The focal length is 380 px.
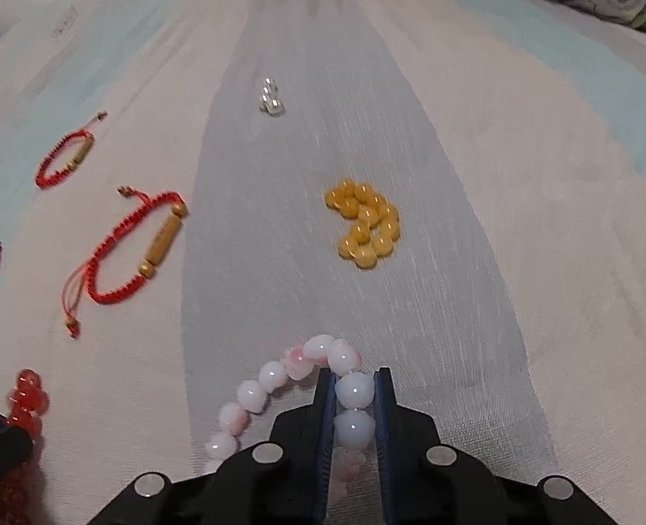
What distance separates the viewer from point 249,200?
204mm

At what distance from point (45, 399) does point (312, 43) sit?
36.2 centimetres

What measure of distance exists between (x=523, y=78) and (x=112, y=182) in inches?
13.16

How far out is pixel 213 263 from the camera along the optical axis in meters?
0.183

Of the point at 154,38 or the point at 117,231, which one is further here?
the point at 154,38

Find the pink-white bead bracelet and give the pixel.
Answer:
[272,376]

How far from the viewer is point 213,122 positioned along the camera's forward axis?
0.255 metres

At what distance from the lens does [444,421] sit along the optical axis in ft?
0.432

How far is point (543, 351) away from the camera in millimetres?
141

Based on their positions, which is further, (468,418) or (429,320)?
(429,320)

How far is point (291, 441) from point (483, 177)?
7.02 inches

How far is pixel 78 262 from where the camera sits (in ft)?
0.636

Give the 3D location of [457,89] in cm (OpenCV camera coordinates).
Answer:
(9.9, -13.3, 25.7)

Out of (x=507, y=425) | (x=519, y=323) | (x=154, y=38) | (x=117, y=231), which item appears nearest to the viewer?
(x=507, y=425)

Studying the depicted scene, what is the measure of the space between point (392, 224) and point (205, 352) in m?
0.106

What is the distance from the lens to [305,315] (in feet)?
0.536

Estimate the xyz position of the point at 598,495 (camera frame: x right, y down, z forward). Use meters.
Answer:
(0.109, 0.093, 0.101)

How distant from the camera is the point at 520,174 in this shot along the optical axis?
19.9cm
